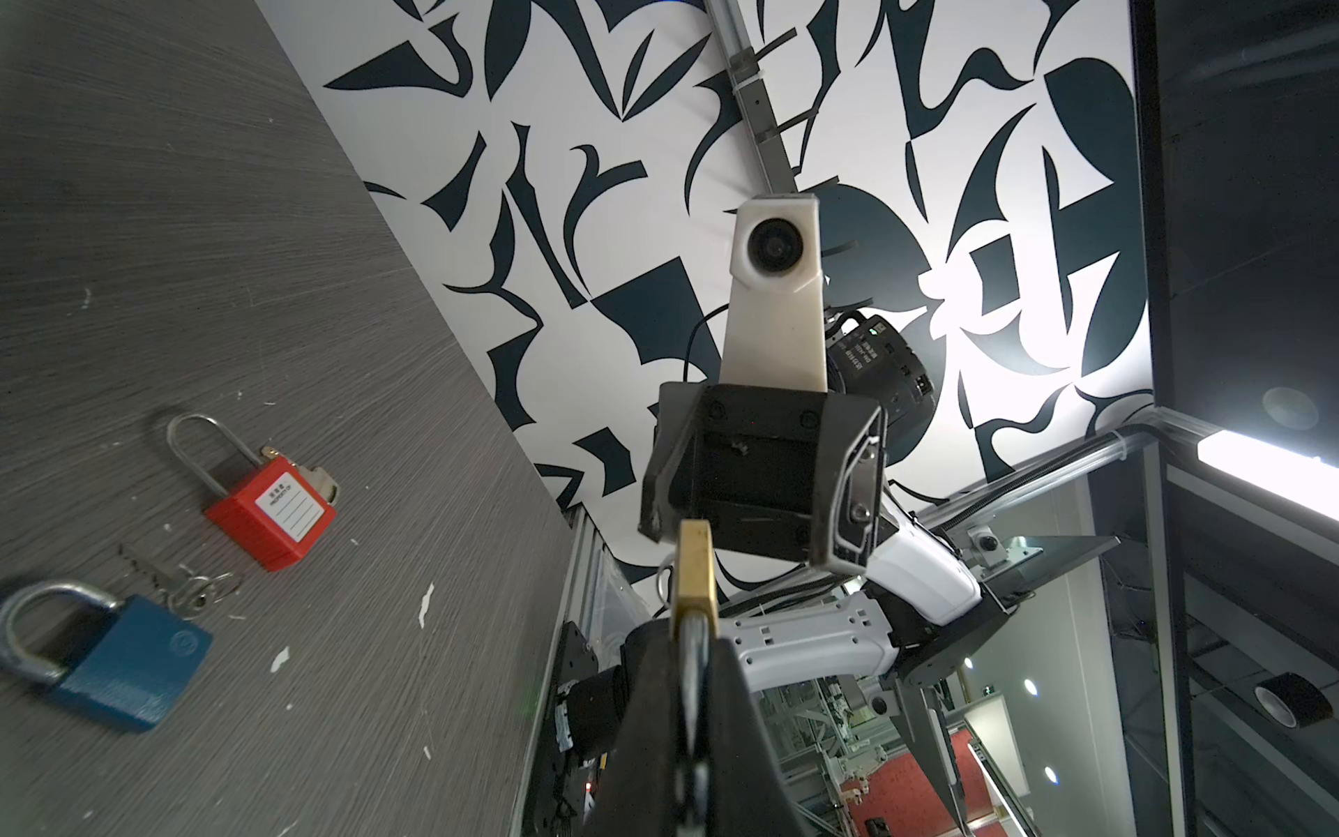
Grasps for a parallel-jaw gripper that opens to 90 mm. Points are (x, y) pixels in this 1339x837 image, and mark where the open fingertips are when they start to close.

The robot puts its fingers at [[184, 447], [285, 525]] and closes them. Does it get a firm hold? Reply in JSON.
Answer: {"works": false, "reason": "too_narrow"}

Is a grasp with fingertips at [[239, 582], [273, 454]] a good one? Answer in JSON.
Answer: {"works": true}

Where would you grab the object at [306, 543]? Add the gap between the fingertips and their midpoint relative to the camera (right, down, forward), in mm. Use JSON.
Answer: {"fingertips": [[180, 528], [278, 453]], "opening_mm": 68, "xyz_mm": [-244, 43, 252]}

